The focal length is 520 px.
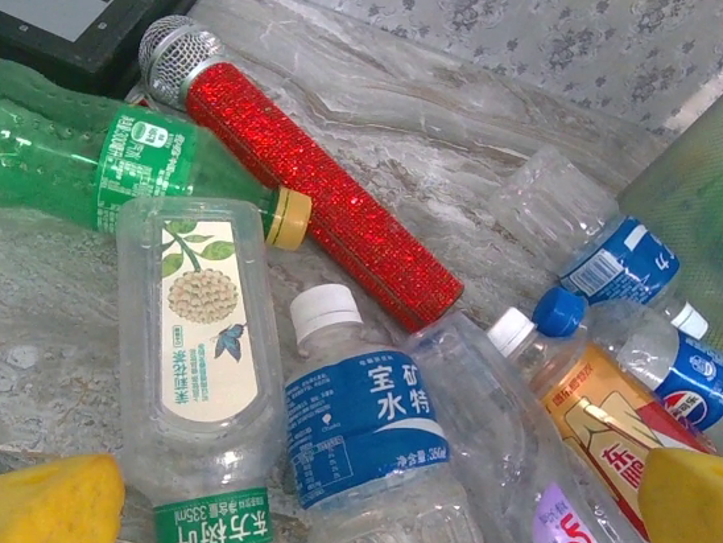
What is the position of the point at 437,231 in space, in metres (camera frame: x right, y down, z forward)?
(0.051, -0.026, 0.349)

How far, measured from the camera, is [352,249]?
0.902ft

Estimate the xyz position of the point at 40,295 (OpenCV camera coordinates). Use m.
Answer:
(-0.142, 0.011, 0.229)

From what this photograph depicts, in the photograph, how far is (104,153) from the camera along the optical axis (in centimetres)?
21.3

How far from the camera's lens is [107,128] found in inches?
8.53

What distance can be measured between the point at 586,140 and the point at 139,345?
0.466m

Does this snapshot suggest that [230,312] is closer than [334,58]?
Yes

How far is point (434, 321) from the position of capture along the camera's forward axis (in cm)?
24.9

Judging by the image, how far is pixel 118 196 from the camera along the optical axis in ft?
0.712

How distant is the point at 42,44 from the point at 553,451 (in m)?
0.304

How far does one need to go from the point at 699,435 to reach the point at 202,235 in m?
0.271

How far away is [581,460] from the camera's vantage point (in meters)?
0.229

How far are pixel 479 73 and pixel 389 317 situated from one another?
12.04 inches

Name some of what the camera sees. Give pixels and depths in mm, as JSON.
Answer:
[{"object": "red glitter microphone", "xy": [325, 193], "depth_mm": 277}]

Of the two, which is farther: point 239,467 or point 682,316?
point 682,316

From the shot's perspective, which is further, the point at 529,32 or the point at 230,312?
the point at 529,32

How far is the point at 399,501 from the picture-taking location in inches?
7.09

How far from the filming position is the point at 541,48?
0.525 metres
